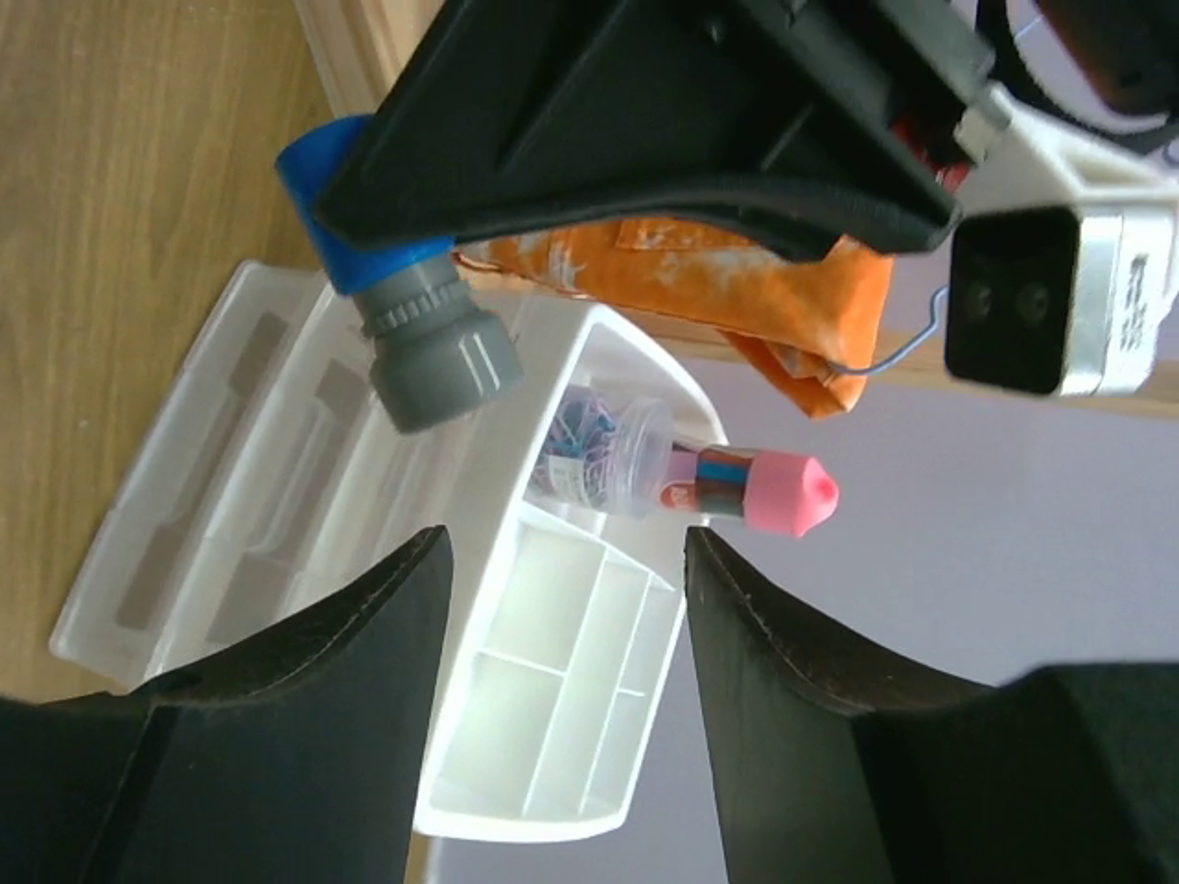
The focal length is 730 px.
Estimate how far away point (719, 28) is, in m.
0.131
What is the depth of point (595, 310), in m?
0.330
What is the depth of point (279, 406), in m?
0.373
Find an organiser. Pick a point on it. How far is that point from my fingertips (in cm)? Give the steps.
Where the fingertips would meet: at (564, 541), depth ≈ 14.9 cm
Organiser: at (271, 483), depth ≈ 36.1 cm
Ahead = object depth - fingertip depth = 36.1 - 14.9 = 21.2 cm
Right of the fingertips ≈ -15.6 cm
Down from the fingertips ≈ -0.1 cm
Total distance = sqrt(ahead^2 + right^2 + down^2) = sqrt(21.2^2 + (-15.6)^2 + (-0.1)^2) = 26.3 cm
